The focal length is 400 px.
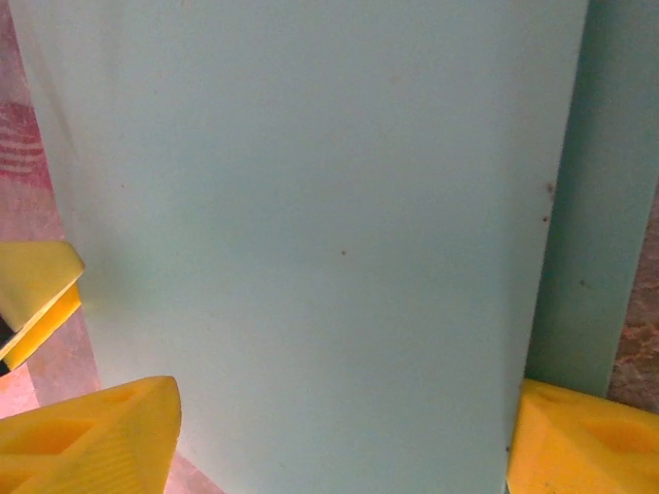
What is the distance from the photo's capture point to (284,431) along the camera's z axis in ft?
0.466

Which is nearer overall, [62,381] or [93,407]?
[93,407]

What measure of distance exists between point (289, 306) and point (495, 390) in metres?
0.060

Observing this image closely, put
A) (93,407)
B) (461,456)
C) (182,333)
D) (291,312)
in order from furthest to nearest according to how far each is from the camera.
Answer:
(182,333) > (291,312) > (461,456) > (93,407)

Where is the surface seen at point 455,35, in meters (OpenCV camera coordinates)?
(0.023, -0.039, 0.075)

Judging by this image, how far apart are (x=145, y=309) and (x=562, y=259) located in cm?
16.5

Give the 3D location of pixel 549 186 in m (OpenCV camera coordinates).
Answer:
(0.039, -0.010, 0.072)

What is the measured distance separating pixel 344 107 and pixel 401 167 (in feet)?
0.063

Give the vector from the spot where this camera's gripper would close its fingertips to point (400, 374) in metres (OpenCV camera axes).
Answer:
(0.017, -0.002, 0.010)

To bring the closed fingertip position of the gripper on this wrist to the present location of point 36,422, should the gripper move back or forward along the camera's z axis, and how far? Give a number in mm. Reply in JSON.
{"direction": "back", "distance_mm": 24}

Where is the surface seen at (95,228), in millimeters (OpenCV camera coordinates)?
(-112, -7, 187)

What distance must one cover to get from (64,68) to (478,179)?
17.3 centimetres

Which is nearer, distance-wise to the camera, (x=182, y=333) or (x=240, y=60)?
(x=240, y=60)

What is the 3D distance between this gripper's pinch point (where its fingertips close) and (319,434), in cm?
4.7

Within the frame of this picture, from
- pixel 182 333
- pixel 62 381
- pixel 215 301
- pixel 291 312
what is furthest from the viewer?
pixel 62 381

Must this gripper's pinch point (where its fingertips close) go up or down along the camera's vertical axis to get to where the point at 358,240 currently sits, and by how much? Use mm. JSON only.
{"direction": "up", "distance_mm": 36}

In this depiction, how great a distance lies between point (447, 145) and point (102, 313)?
203 millimetres

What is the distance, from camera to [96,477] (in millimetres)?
63

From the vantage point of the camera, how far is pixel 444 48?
0.077m

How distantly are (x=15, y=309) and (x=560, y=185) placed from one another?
171 millimetres

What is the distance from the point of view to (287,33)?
0.309 ft

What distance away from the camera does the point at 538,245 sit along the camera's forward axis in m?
0.076

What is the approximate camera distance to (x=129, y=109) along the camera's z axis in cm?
14.4

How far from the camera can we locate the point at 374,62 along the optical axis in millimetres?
85

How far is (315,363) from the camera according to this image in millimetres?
122

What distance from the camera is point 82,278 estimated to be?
8.51 inches

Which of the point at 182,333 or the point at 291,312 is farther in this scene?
the point at 182,333
